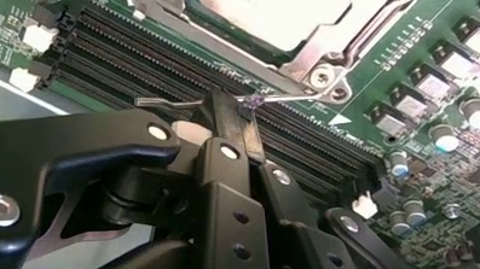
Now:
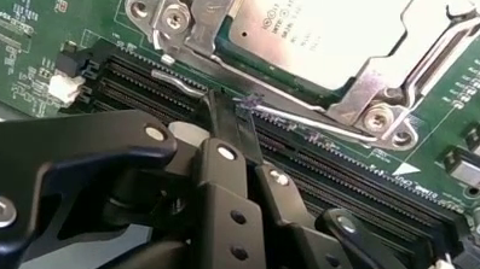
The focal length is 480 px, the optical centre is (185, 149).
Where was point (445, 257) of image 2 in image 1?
[366, 193]
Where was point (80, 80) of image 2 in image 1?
[55, 31]
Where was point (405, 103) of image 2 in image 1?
[345, 64]
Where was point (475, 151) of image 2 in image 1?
[397, 106]
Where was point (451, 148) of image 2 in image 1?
[377, 103]
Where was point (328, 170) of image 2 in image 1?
[275, 119]
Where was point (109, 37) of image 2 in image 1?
out of view
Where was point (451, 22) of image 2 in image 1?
out of view
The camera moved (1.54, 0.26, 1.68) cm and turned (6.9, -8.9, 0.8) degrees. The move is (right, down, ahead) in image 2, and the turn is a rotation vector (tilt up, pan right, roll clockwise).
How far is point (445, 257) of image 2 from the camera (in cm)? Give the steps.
Same point in image 1: (366, 193)
Lens distortion: small
Without the rotation = (366, 193) rotated by (-6.9, 8.9, -0.8) degrees = (463, 255)
Disparity in x = 463 - 445 = 18 px
Pixels from centre = 463 - 185 = 278 px
Depth = (focal length × move right - pixels from centre × move ahead) / disparity = (480 × 1.54 - 278 × 1.68) / 18 = (739.2 - 467.04) / 18 = 272.16 / 18 = 15.1 cm
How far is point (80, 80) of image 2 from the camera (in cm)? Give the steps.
Same point in image 1: (55, 31)
Lens distortion: small
Without the rotation = (55, 31) rotated by (-6.9, 8.9, -0.8) degrees = (133, 95)
Disparity in x = 133 - 80 = 53 px
Pixels from centre = 133 - 185 = -52 px
Depth = (focal length × move right - pixels from centre × move ahead) / disparity = (480 × 1.54 - (-52) × 1.68) / 53 = (739.2 - (-87.36)) / 53 = 826.56 / 53 = 15.6 cm
